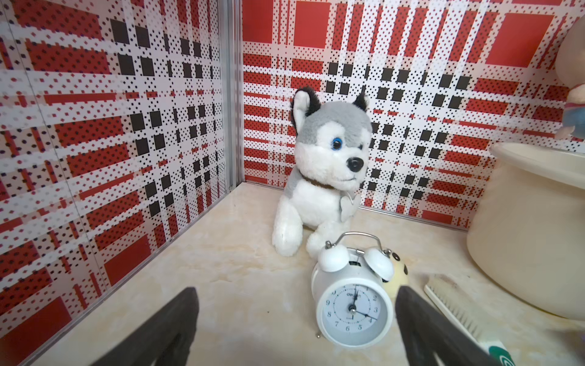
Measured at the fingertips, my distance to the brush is 12 inches.
